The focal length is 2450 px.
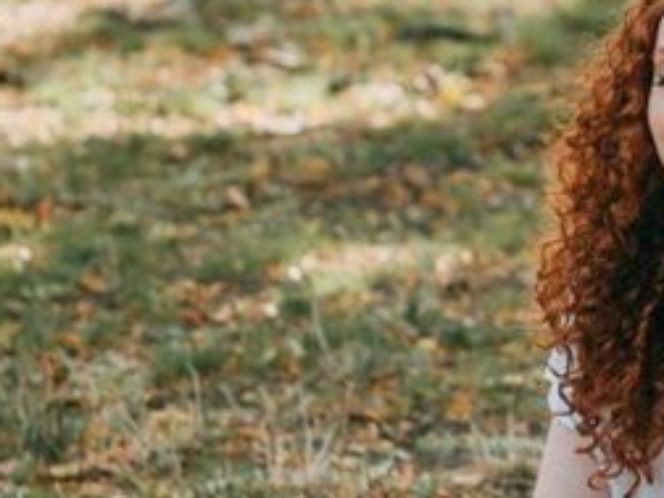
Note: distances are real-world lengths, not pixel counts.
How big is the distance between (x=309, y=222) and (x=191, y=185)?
0.52 m

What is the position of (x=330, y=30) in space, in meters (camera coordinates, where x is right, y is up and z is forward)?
(0.00, 0.92, 10.39)

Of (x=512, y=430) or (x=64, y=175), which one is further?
(x=64, y=175)

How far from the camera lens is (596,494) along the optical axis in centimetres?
404

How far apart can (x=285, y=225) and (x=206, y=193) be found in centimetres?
44

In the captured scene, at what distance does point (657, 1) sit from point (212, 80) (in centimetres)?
607

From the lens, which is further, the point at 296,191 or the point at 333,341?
the point at 296,191

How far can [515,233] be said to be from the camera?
849cm

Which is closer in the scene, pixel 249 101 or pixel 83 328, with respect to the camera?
pixel 83 328

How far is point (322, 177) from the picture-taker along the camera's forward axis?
9046 mm

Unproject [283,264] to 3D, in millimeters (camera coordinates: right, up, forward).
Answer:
(-158, -52, 8101)

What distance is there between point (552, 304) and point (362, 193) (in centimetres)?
484

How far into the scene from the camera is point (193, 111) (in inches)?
376

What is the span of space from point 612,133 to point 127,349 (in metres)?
3.58

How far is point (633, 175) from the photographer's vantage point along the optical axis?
3977 millimetres

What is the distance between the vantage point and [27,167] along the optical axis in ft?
29.1

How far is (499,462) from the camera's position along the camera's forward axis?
652 cm

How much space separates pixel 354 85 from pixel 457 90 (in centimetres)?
41

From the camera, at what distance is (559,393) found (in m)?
4.02

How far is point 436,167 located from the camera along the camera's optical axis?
9195 mm

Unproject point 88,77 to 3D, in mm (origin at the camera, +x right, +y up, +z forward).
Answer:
(-950, 670, 9825)
